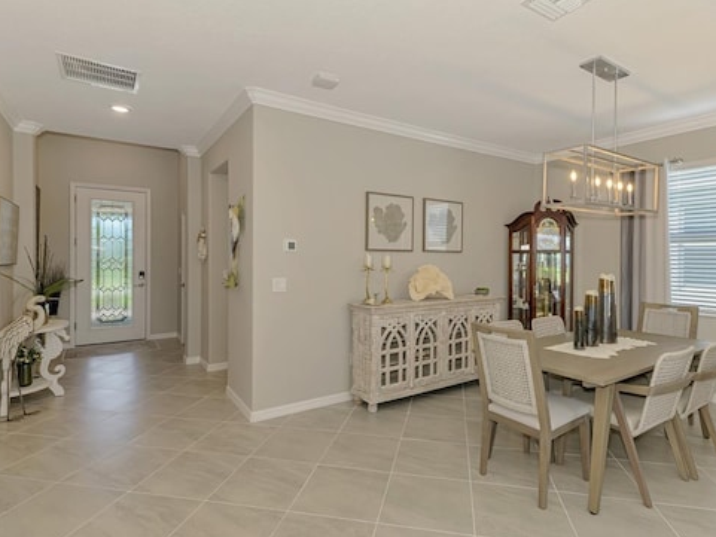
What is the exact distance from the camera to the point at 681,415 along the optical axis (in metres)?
2.44

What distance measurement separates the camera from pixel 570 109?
11.7 ft

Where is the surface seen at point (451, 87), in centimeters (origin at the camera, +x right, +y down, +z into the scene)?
(69, -133, 312)

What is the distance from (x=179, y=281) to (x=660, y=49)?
6.27m

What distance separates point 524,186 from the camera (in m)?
5.18

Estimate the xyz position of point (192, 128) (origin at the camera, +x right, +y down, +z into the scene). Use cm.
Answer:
(-161, -138, 430)

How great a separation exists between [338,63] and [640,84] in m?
2.17

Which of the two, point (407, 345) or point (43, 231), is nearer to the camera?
point (407, 345)

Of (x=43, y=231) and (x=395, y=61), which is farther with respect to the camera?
(x=43, y=231)

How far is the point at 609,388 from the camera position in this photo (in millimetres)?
2158

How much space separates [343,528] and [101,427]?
219 cm

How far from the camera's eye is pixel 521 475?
8.29ft

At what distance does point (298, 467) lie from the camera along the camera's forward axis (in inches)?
105

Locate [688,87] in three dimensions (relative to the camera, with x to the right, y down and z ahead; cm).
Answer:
(243, -133, 305)

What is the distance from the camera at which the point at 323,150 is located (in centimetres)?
363

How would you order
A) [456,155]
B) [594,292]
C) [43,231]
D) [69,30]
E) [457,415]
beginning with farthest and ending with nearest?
[43,231] → [456,155] → [457,415] → [594,292] → [69,30]

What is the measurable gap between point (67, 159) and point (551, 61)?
5.95m

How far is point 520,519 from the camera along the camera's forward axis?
6.91 ft

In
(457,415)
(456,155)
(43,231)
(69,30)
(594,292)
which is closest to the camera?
(69,30)

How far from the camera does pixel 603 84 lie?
9.91 ft

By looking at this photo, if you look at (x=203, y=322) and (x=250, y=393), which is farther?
(x=203, y=322)

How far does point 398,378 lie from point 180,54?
2.85m

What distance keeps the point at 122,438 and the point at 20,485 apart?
66cm
